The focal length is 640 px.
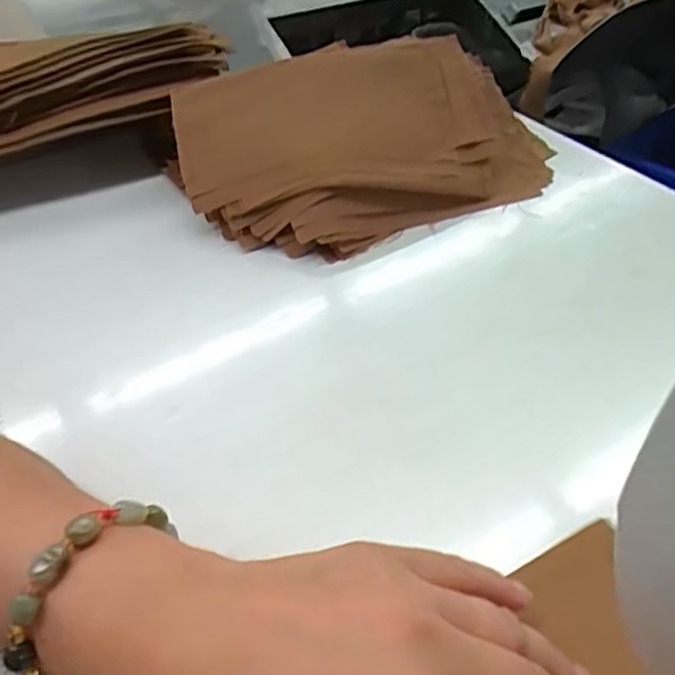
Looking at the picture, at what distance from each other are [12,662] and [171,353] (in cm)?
31.8

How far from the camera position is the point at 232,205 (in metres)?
0.441

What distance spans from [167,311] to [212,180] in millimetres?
108

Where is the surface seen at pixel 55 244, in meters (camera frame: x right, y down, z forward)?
(-0.205, -0.067, 0.460)

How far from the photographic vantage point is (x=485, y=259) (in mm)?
487

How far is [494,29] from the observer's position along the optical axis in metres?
0.982

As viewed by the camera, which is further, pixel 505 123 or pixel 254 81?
pixel 505 123

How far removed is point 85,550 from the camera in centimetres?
21.7

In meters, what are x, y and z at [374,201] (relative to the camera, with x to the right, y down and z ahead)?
(0.026, -0.095, 0.446)

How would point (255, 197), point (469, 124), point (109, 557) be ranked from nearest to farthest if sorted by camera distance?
point (109, 557) → point (255, 197) → point (469, 124)

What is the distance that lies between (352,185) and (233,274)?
105mm

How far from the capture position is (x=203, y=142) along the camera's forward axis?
1.512ft

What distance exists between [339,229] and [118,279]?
17.1cm

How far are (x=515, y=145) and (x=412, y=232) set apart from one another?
0.124 metres

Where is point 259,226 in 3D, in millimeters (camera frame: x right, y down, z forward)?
(-54, -77, 440)

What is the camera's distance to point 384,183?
1.474 feet

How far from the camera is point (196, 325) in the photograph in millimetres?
493

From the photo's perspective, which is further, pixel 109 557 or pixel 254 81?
pixel 254 81

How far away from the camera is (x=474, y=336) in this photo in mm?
531

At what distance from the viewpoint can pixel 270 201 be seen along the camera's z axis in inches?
17.18

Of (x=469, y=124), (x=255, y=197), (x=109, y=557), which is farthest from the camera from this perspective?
(x=469, y=124)

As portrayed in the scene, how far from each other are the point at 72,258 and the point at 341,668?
37.7cm
